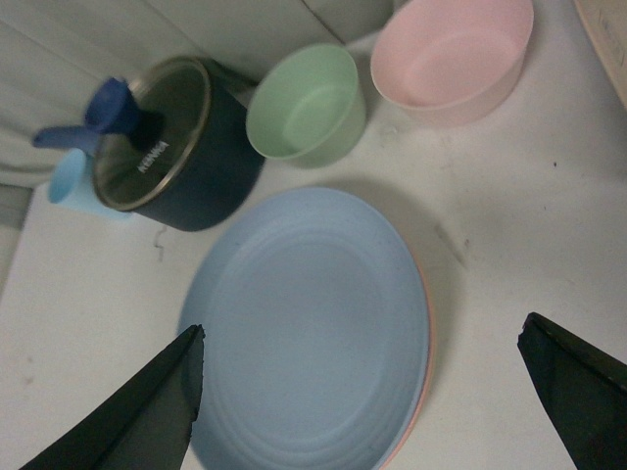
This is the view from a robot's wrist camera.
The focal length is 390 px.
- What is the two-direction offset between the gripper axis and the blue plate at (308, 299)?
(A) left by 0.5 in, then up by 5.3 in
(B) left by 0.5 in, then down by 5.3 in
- (B) left by 0.5 in, then down by 5.3 in
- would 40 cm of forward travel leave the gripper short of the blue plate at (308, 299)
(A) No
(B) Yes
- (A) No
